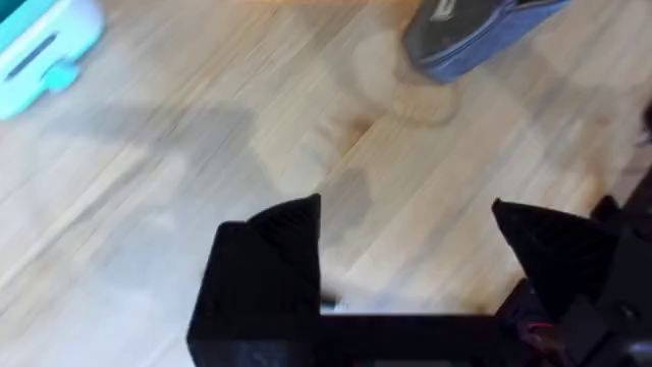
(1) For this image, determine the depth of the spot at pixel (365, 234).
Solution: Somewhere near 40.0 cm.
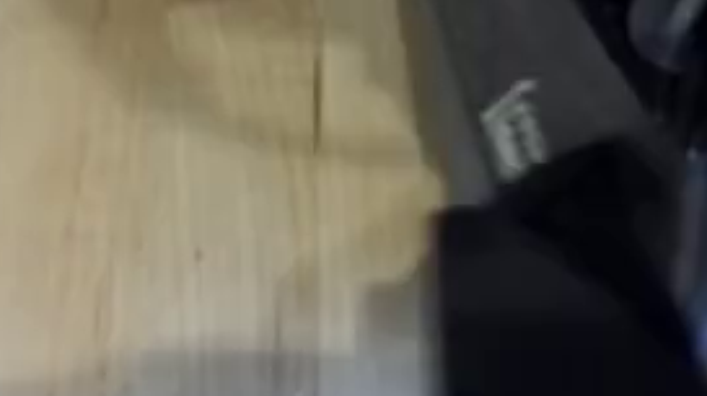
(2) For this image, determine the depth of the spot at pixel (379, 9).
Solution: Somewhere near 29.6 cm.
